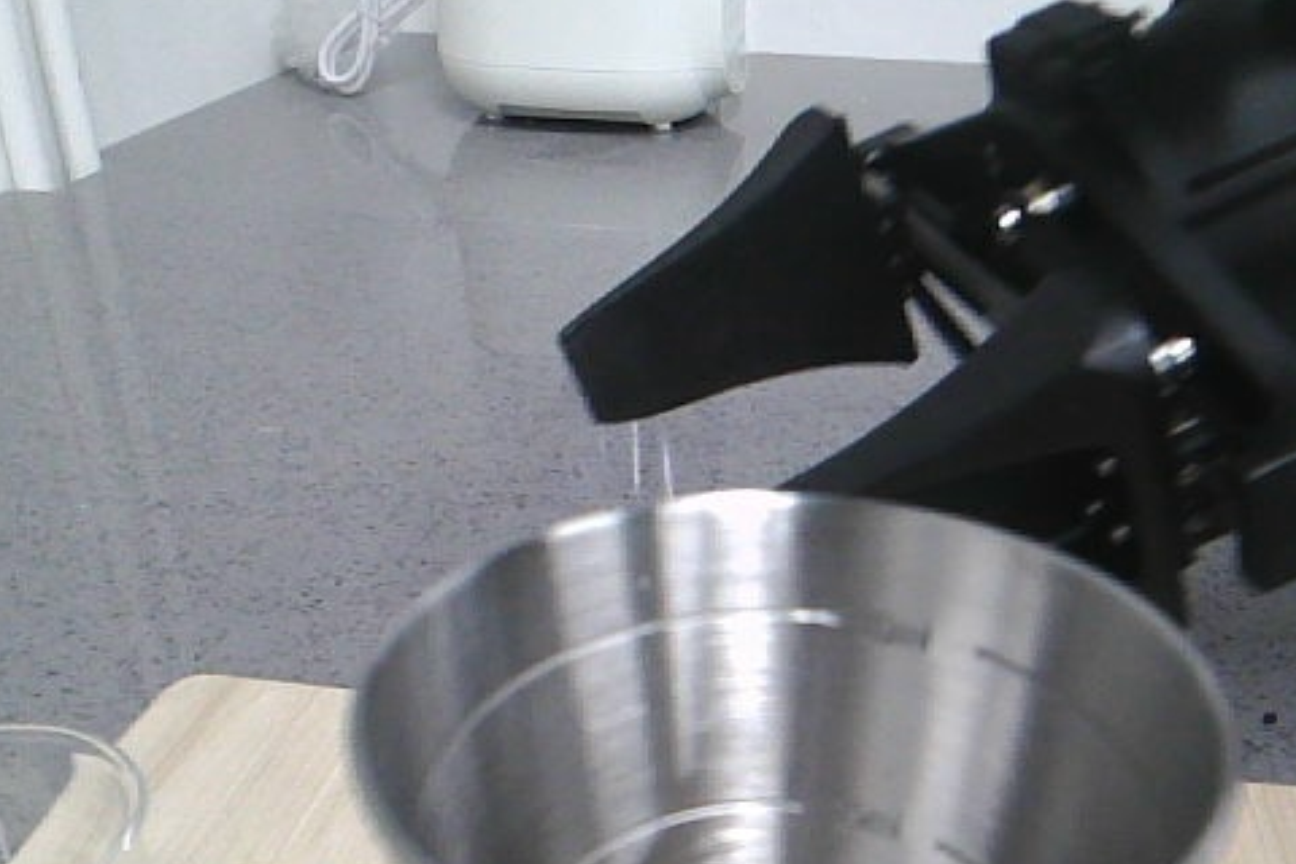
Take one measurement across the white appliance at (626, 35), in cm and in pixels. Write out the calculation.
True span ≈ 21.2 cm
Opposite edges: (438, 35), (743, 35)
Apparent span = 743 − 438 = 305 px
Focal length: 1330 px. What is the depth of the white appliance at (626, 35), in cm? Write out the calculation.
Depth = focal length × true span ÷ apparent span = 1330 × 21.2 ÷ 305 = 92.4 cm
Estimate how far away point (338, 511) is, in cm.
44.3
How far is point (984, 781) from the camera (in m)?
0.126
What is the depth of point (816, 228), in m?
0.261
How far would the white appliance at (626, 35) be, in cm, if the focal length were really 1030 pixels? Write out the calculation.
Depth = focal length × true span ÷ apparent span = 1030 × 21.2 ÷ 305 = 71.6 cm
